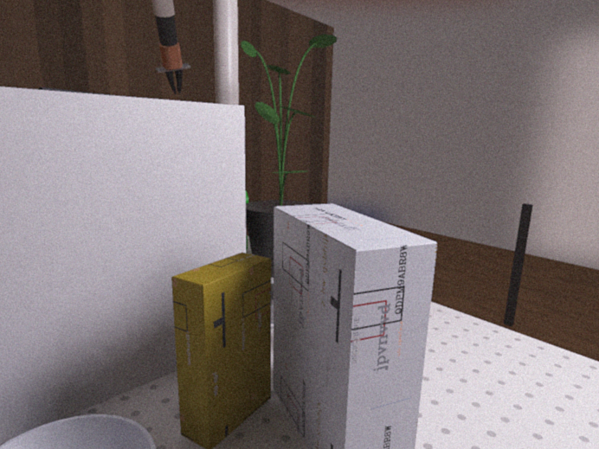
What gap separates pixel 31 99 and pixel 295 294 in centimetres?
26.7

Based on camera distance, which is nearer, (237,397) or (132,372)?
(237,397)

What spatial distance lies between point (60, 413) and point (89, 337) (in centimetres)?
7.5

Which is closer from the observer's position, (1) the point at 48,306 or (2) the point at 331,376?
(2) the point at 331,376

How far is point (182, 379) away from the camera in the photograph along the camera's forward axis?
358 mm

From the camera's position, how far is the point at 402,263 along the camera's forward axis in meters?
0.273

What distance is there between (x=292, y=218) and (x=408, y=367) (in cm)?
15.3

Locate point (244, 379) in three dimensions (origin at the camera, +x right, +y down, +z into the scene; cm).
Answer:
(-5.1, 14.6, 38.4)

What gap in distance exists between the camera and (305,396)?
35.6 cm

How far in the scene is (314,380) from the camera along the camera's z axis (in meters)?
0.334

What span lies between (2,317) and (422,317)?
34.1 cm

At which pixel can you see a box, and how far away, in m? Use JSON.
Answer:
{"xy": [222, 345], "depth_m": 0.350}

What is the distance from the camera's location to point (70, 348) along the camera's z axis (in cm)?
39.0

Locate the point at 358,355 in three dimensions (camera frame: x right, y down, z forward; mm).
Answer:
(41, 89, 276)

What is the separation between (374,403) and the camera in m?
0.291

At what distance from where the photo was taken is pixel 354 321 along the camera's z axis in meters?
0.268

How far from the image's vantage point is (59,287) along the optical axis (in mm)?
374
